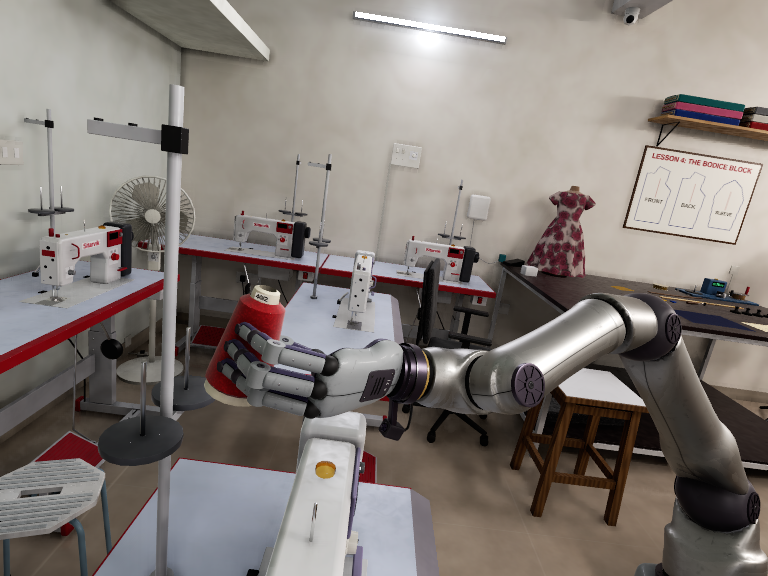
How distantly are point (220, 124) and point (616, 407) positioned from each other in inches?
123.49

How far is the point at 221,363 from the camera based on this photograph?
41.6 cm

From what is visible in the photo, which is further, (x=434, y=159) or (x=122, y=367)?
(x=434, y=159)

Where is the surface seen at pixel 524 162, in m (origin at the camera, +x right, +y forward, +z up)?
(1.071, 3.377, 0.956)

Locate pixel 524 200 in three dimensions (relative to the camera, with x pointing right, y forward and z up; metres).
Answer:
(1.093, 3.447, 0.681)

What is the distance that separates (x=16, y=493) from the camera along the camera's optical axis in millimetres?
1194

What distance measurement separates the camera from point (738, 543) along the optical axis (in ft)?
2.254

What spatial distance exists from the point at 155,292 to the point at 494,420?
213.5 centimetres

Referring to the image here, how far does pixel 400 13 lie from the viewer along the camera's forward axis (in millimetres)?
3123

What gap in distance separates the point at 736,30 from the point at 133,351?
4824 mm

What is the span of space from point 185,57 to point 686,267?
13.680 feet

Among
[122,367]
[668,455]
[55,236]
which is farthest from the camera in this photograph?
[122,367]

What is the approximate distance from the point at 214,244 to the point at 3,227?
1.413 meters

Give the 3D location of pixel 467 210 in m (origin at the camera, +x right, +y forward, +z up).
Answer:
(0.652, 3.462, 0.605)

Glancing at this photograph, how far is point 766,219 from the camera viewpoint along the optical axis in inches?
137.69

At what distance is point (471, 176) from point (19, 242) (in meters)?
2.777

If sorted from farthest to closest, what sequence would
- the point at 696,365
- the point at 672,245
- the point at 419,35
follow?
1. the point at 696,365
2. the point at 672,245
3. the point at 419,35

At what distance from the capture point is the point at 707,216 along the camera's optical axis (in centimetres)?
347.5

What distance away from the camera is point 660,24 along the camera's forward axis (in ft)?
10.343

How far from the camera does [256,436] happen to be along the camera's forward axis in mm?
2339

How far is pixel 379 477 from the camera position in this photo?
2167 millimetres

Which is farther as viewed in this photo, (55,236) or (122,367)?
(122,367)

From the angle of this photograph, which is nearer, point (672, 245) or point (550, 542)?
point (550, 542)
